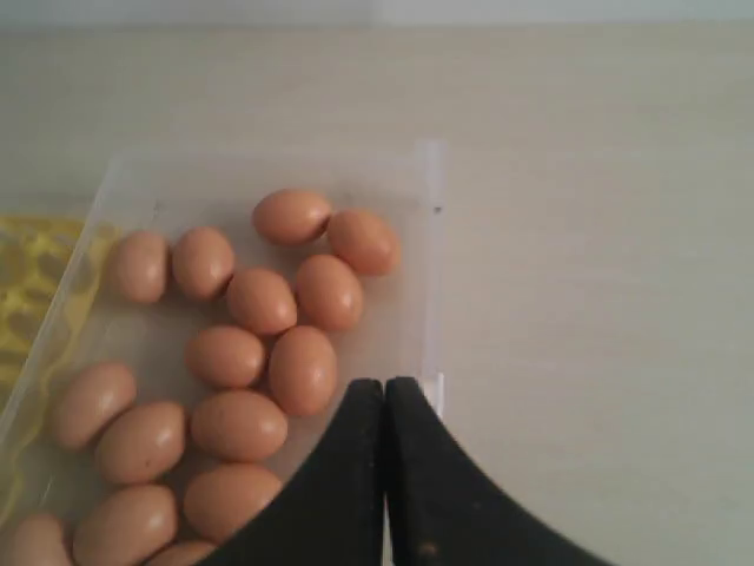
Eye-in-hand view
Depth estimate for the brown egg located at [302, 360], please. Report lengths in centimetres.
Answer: approx. 34.7cm
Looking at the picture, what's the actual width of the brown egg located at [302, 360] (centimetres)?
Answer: approx. 4.1cm
